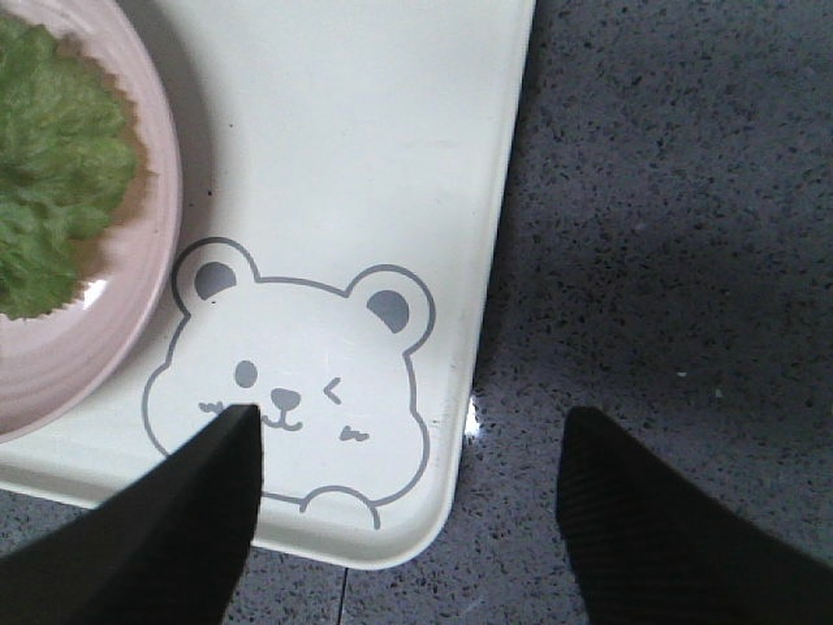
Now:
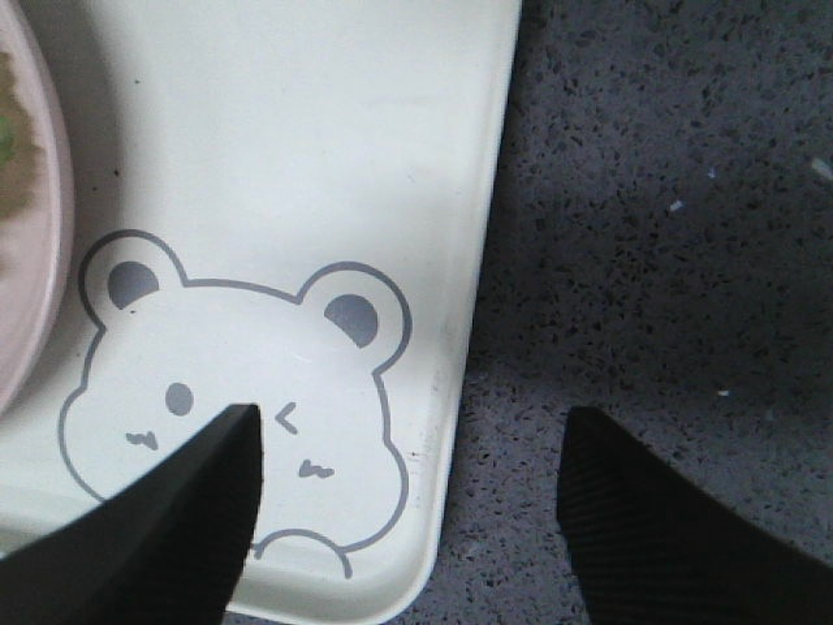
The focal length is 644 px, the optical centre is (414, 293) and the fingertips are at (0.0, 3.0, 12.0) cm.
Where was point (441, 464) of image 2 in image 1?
[457, 430]
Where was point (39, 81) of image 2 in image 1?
[160, 121]
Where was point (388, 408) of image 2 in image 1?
[415, 382]
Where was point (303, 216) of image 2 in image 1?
[353, 228]
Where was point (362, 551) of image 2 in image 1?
[389, 505]
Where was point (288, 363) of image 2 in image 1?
[335, 345]
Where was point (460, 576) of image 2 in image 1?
[470, 529]
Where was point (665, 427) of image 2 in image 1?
[636, 402]
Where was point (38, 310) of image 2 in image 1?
[143, 301]
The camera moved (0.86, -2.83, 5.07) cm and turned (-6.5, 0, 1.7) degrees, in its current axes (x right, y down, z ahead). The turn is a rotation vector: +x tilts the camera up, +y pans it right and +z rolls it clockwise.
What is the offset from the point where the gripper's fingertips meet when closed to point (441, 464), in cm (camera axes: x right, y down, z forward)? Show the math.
In image 1: (457, 430)
Lens distortion: small
Without the rotation = (457, 430) rotated by (6.5, 0, -1.7) degrees = (459, 354)
Shift in y = 354 − 464 = -110 px
Pixels from centre = 354 − 293 = 61 px
Depth = (focal length × move down − pixels from centre × move ahead) / shift = (644 × (-2.83) − 61 × 5.07) / (-110) = (-1822.52 − 309.27) / (-110) = -2131.79 / (-110) = 19.4 cm
Right of the camera = (x − centre x) × depth / focal length = (441 − 414) × 19.4 / 644 = 0.8 cm
Down from the camera = (y − centre y) × depth / focal length = (464 − 293) × 19.4 / 644 = 5.2 cm
From the fingertips = (right, down, depth) − fingertips = (0.8, 5.2, 19.4) − (0.0, 3.0, 12.0) = (0.8, 2.2, 7.4) cm
Between the fingers? no
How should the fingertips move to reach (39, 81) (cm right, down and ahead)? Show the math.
In image 1: (160, 121)
Lens distortion: small
Without the rotation = (160, 121) rotated by (6.5, 0, -1.7) degrees = (144, 48)
Shift in x = 144 − 39 = 105 px
Pixels from centre = 144 − 414 = -270 px
Depth = (focal length × move right − pixels from centre × move ahead) / shift = (644 × 0.86 − (-270) × 5.07) / 105 = (553.84 − (-1368.9)) / 105 = 1922.74 / 105 = 18.3 cm
Right of the camera ≈ -10.5 cm
Down from the camera ≈ -6.0 cm
From the fingertips = (right, down, depth) − fingertips = (-10.5, -6.0, 18.3) − (0.0, 3.0, 12.0) = (-10.5, -9.0, 6.3) cm
Between the fingers? no
